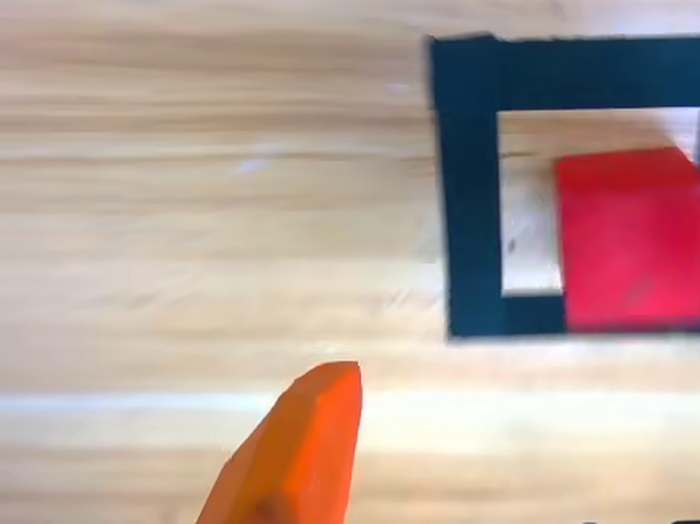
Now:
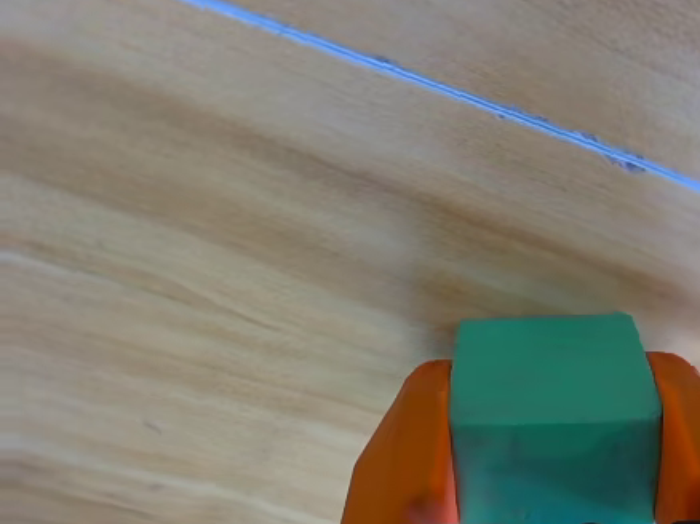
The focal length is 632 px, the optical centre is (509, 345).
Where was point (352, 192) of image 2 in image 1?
out of view
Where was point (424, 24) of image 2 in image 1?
out of view
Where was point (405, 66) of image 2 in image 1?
out of view
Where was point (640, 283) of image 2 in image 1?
out of view
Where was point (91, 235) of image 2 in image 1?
out of view
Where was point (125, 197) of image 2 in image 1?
out of view
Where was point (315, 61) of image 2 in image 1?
out of view
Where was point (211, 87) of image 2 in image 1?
out of view
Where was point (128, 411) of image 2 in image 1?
out of view
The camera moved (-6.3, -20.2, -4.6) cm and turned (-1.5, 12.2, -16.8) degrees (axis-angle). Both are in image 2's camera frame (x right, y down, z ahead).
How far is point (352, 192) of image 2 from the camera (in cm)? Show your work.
Same point in image 1: out of view, so can't triangulate
Depth by eye ≈ 13.1 cm
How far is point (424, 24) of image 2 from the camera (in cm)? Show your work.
Same point in image 1: out of view, so can't triangulate
Depth by eye ≈ 11.3 cm
